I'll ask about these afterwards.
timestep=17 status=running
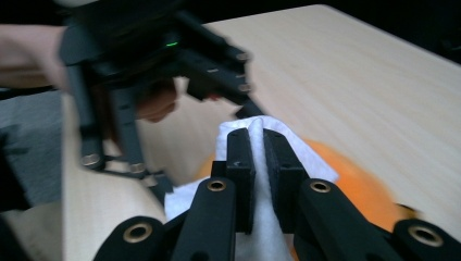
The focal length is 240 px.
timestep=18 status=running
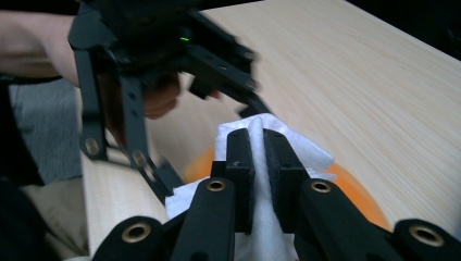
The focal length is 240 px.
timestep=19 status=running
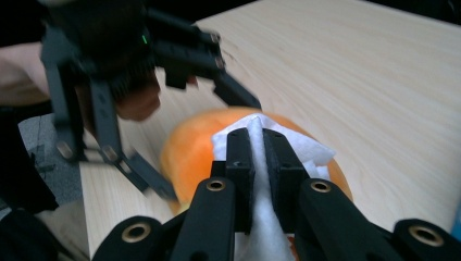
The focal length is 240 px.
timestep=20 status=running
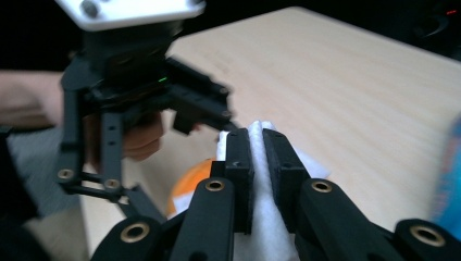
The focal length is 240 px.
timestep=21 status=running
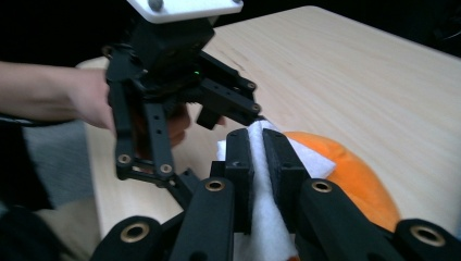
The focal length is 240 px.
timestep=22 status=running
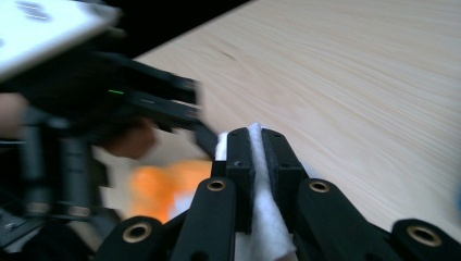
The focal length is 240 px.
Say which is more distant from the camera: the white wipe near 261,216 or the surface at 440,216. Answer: surface at 440,216
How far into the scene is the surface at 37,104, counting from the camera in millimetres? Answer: 134
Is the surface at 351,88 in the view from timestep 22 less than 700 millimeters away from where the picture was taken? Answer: Yes
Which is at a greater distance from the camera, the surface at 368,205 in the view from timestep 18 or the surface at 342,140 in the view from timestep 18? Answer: surface at 342,140 in the view from timestep 18
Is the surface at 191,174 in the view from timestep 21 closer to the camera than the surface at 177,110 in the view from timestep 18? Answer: Yes
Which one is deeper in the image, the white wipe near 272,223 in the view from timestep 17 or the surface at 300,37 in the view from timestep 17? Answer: surface at 300,37 in the view from timestep 17
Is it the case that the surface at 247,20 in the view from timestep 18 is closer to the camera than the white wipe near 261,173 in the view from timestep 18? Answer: No
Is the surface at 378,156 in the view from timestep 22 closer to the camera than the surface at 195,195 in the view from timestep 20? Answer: No
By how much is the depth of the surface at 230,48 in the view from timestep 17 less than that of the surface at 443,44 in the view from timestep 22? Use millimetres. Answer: 158
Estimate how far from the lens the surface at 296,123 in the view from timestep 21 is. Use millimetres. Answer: 314
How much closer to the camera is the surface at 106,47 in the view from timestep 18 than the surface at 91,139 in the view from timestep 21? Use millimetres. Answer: 181
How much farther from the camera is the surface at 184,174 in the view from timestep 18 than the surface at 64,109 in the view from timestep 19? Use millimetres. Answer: 114
